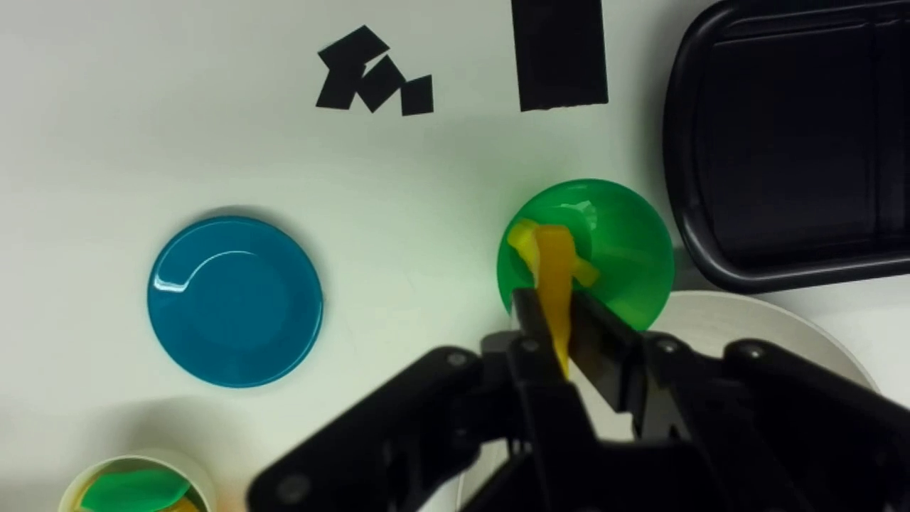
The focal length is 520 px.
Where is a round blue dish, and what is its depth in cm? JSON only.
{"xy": [234, 301], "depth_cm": 29.8}
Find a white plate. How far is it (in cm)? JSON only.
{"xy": [761, 323], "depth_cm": 29.3}
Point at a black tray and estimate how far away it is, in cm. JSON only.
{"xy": [797, 157], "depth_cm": 29.6}
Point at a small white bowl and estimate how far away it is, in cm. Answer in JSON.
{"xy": [202, 476], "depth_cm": 29.2}
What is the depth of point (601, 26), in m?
0.290
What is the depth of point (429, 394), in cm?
10.8
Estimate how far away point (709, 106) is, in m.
0.292
